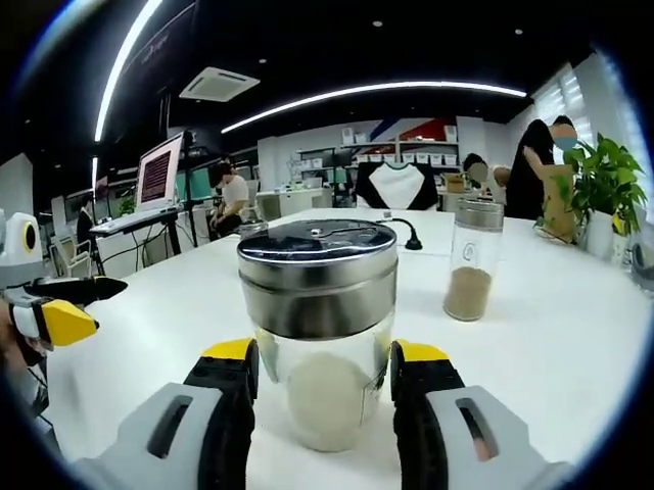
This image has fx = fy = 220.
Please report the distance between the lens and the point at 301,346. Give it in m. Just the number.
Answer: 0.057
I need to know if the seasoning bottle seen at 319,346 is closer than 0.12m to the camera.
Answer: yes
What is the distance between the camera and the point at 389,74, in m? Just the number.
Answer: 2.597
How far from the camera would you say the point at 332,153 is, in m? Just the number.
Answer: 3.559
Can you tell how far the point at 333,143 is from the camera, in m? Just the number.
Answer: 4.917
